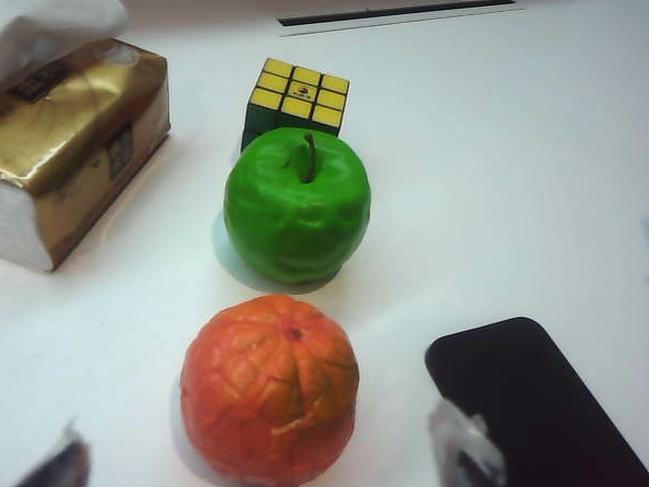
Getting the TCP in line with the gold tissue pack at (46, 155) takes 11.3 centimeters left and 1.2 centimeters up.
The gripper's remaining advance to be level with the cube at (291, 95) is 25.1 centimeters.
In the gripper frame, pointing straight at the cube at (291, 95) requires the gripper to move up.
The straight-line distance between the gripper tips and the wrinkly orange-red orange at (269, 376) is 7.4 centimeters.
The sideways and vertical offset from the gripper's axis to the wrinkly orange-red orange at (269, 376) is 0.5 centimeters left and 3.6 centimeters down.
